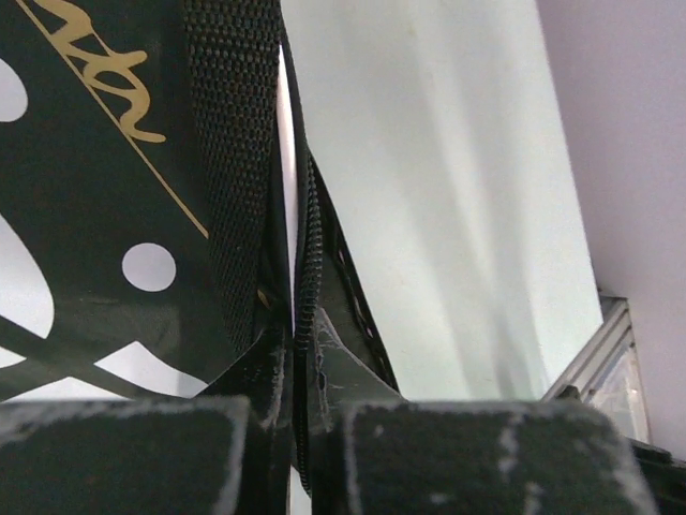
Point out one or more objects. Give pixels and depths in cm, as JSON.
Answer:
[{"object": "black webbing strap", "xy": [240, 129], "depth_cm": 13.3}]

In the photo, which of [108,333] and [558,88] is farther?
[558,88]

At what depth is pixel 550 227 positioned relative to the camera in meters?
0.590

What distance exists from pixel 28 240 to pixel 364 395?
0.217m

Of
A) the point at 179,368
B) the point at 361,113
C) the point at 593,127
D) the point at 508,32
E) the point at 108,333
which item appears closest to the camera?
the point at 108,333

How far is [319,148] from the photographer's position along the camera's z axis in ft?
1.158

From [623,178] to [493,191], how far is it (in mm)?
270

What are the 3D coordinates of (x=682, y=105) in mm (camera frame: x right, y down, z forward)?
(409, -184, 583)

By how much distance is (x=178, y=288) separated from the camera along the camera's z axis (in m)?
0.266

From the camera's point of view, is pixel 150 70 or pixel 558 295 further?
pixel 558 295

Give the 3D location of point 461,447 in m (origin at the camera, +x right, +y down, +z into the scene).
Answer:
(0.008, 0.013, 0.033)

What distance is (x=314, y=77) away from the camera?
352 millimetres

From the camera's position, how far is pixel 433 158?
0.442 metres

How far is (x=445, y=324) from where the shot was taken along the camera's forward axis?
0.449 m

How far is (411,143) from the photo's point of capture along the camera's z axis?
422 mm

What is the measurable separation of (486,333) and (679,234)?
351mm

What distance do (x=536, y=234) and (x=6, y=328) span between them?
0.533 metres

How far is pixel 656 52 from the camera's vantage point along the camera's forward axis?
57.8 centimetres
